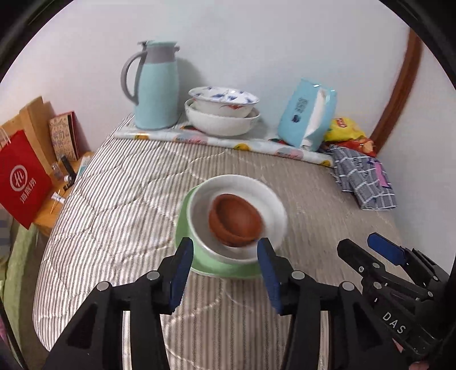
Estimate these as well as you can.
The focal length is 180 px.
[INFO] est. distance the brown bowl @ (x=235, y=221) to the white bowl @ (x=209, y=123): 24.7 centimeters
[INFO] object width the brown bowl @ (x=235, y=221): 6.9 centimeters
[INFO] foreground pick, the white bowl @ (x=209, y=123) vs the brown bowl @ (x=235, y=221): the brown bowl
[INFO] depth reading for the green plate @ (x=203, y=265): 19.7 centimeters
